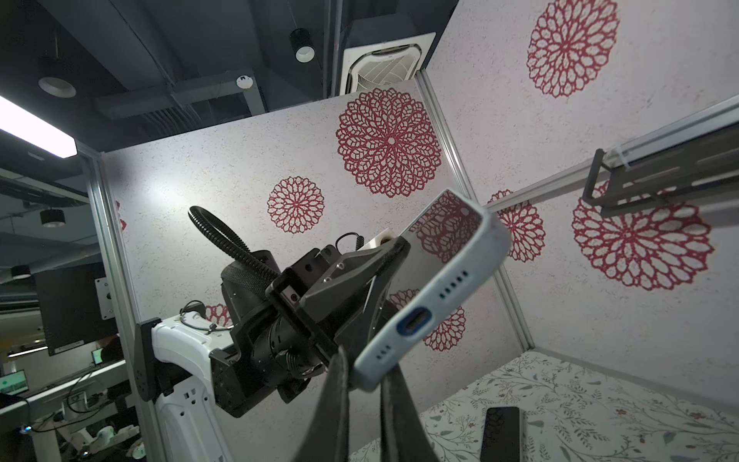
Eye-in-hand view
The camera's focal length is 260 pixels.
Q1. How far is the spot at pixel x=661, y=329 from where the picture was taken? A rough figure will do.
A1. 50 centimetres

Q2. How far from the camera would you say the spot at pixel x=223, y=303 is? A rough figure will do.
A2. 71 centimetres

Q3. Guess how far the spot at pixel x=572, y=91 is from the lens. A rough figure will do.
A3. 52 centimetres

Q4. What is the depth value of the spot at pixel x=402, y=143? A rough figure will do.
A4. 91 centimetres

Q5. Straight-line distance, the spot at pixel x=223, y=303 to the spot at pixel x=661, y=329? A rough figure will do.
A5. 99 centimetres

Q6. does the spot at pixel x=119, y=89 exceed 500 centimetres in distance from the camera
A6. no

